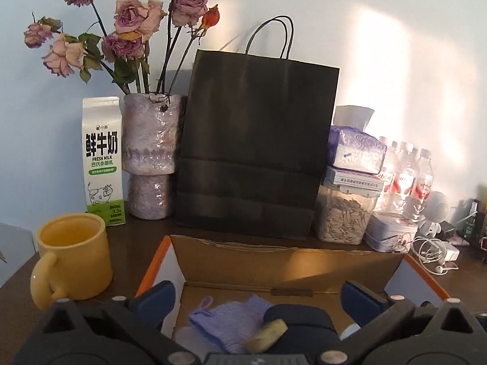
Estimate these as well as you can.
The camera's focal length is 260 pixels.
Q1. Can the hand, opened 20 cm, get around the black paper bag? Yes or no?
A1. no

